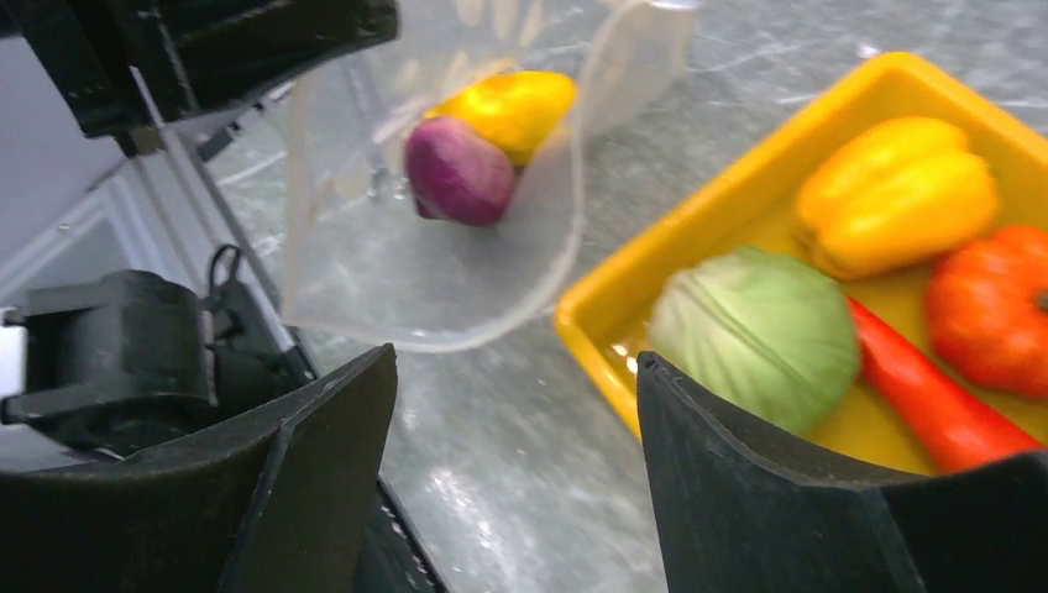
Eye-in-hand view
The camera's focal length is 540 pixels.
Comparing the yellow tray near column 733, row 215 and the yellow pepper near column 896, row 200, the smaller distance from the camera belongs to the yellow pepper.
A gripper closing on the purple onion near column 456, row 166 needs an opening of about 2.6 inches.
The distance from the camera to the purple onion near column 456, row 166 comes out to 12.1 inches.
